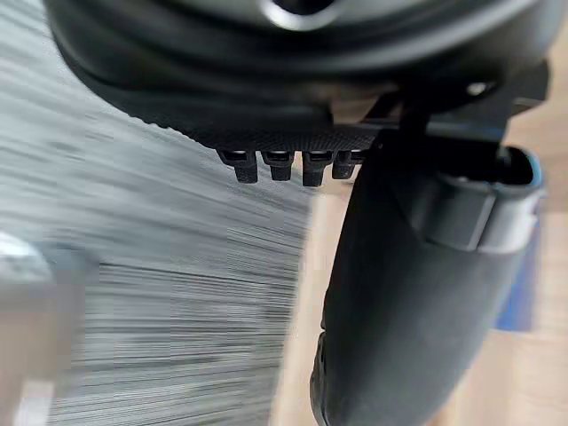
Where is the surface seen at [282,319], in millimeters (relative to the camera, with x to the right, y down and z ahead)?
(-39, 271, 779)

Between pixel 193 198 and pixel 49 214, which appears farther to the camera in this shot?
pixel 193 198

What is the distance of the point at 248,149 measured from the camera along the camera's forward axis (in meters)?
0.088

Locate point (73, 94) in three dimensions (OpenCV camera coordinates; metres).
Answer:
(-0.413, -0.245, 0.490)

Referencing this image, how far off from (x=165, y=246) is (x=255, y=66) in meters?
0.612

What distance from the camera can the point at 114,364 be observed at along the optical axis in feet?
1.710

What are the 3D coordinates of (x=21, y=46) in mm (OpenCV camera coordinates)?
(-474, -310, 441)

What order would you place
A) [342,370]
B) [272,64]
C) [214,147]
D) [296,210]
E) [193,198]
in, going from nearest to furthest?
1. [272,64]
2. [342,370]
3. [214,147]
4. [193,198]
5. [296,210]

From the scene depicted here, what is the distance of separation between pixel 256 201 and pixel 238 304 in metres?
0.275

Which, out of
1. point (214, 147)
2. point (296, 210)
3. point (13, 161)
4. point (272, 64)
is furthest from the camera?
point (296, 210)

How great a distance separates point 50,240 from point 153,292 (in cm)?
20.0

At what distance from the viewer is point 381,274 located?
5.0 cm

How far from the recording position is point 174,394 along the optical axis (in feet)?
1.936

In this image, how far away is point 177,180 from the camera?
1.969ft

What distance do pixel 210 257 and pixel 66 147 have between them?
34.5cm

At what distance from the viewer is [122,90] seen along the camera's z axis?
0.046 metres

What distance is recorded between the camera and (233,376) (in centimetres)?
67.9

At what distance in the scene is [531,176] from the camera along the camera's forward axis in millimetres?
42

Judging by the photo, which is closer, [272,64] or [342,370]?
[272,64]

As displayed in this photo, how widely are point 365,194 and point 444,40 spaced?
26 millimetres

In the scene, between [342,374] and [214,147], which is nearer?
[342,374]

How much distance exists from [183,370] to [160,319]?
132 mm

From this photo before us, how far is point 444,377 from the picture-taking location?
0.177 feet
